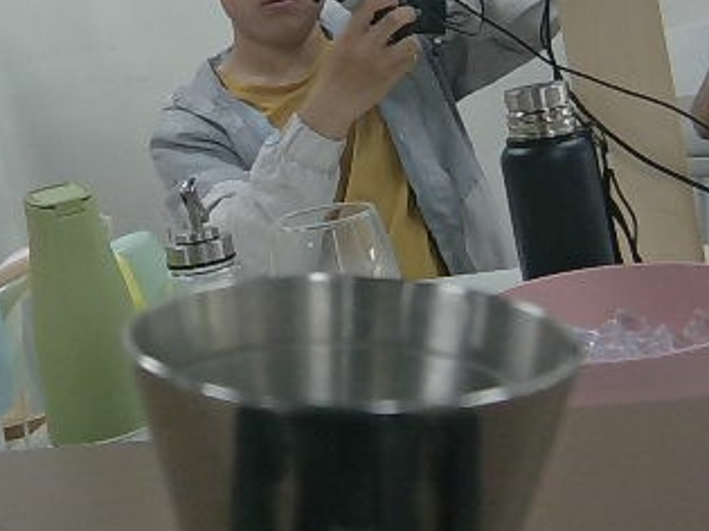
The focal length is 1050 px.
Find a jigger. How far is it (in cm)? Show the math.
Location: (311, 480)
Edges: (163, 470), (541, 470)
Size in pixels = 541 - 163 = 378 px
Actual size ≈ 8.1 cm
Distance from the camera = focal length × actual size / size in pixels = 1050 × 8.1 / 378 = 22.5 cm
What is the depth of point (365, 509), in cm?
20.7
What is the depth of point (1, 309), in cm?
75.2
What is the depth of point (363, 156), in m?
1.437
